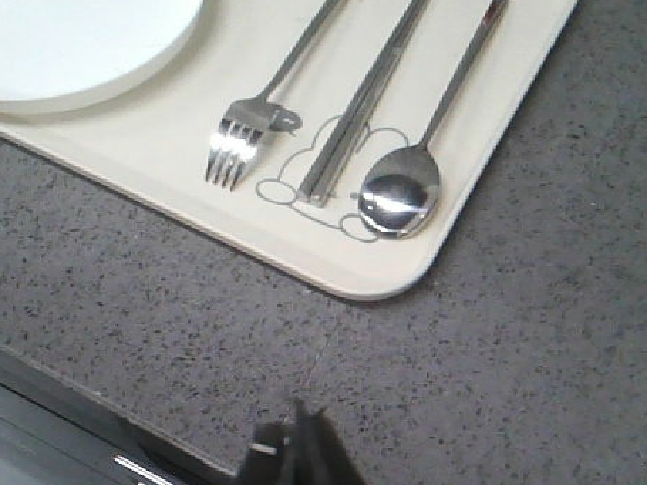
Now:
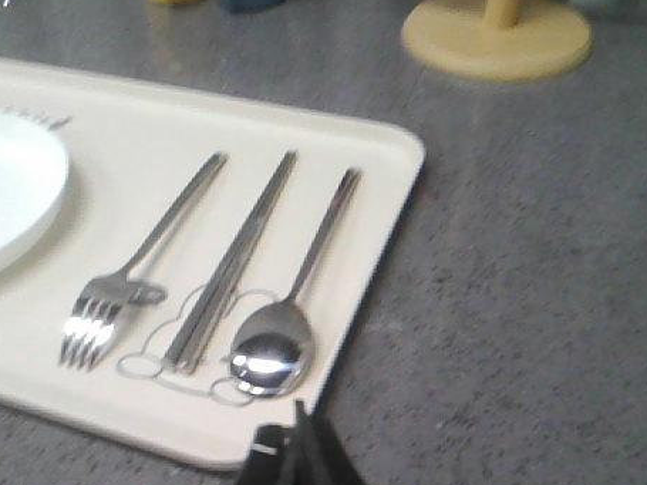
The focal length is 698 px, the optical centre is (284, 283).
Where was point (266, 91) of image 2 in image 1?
out of view
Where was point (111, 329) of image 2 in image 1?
[252, 154]
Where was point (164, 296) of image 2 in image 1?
[299, 123]
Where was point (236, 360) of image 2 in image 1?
[365, 196]
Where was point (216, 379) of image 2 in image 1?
[346, 213]
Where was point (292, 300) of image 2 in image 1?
[423, 145]
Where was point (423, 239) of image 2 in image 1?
[564, 88]
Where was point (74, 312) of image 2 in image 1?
[218, 132]
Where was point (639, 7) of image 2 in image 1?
out of view
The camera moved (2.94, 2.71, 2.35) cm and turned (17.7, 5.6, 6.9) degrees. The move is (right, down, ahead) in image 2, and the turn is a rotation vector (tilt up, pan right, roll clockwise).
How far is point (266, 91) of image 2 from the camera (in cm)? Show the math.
In image 1: out of view, so can't triangulate
Depth by eye ≈ 51.8 cm
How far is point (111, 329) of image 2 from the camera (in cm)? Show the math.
In image 1: (252, 154)
Lens distortion: small
With the camera's turn undone = (252, 154) rotated by (-17.7, -5.6, -6.9) degrees = (181, 380)
Parallax in x = 181 − 111 = 70 px
Pixels from centre = 181 − 284 = -103 px
Depth = (focal length × move right − pixels from centre × move ahead) / parallax = (698 × 2.94 − (-103) × 2.35) / 70 = (2052.12 − (-242.05)) / 70 = 2294.17 / 70 = 32.8 cm
